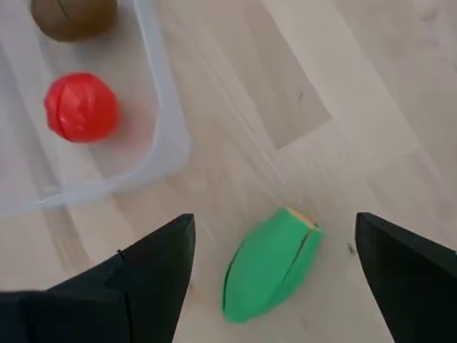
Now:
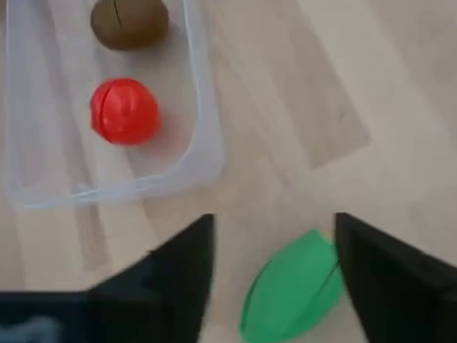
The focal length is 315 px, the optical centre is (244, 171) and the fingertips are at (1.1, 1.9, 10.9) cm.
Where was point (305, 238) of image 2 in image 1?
[276, 217]
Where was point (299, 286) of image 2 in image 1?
[273, 263]
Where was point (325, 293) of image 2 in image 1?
[296, 266]
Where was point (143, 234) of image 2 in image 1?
[118, 228]
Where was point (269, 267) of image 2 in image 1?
[243, 247]
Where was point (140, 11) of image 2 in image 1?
out of view
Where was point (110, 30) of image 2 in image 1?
[54, 20]
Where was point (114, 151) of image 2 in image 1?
[76, 150]
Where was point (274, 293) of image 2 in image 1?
[250, 272]
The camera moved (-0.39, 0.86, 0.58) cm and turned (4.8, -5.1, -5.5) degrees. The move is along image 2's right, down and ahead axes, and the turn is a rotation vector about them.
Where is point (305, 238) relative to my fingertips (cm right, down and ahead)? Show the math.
Same point in image 1: (276, 217)
Lens distortion: small
With the camera's turn undone = (276, 217) rotated by (-4.8, 5.1, 5.5) degrees = (299, 249)
Shift in y = 249 - 238 = 11 px
Pixels from centre = 249 - 171 = 78 px
Depth = (focal length * move down - pixels from centre * move ahead) / shift = (315 * 0.86 - 78 * 0.58) / 11 = (270.9 - 45.24) / 11 = 225.66 / 11 = 20.5 cm
Right of the camera = (x - centre x) * depth / focal length = (305 - 244) * 20.5 / 315 = 4.0 cm
Down from the camera = (y - centre y) * depth / focal length = (238 - 171) * 20.5 / 315 = 4.4 cm
From the fingertips = (right, down, depth) - fingertips = (4.0, 4.4, 20.5) - (1.1, 1.9, 10.9) = (2.9, 2.5, 9.6) cm
Would closing now pinch that exact spot? no
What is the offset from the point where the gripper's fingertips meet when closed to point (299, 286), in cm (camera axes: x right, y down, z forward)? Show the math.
Same point in image 1: (273, 263)
Lens distortion: small
With the camera's turn undone = (273, 263) rotated by (-4.8, 5.1, 5.5) degrees = (292, 297)
Shift in y = 297 - 286 = 11 px
Pixels from centre = 297 - 171 = 126 px
Depth = (focal length * move down - pixels from centre * move ahead) / shift = (315 * 0.86 - 126 * 0.58) / 11 = (270.9 - 73.08) / 11 = 197.82 / 11 = 18.0 cm
Right of the camera = (x - centre x) * depth / focal length = (299 - 244) * 18.0 / 315 = 3.1 cm
Down from the camera = (y - centre y) * depth / focal length = (286 - 171) * 18.0 / 315 = 6.6 cm
From the fingertips = (right, down, depth) - fingertips = (3.1, 6.6, 18.0) - (1.1, 1.9, 10.9) = (2.0, 4.7, 7.1) cm
Would closing now pinch that exact spot? no
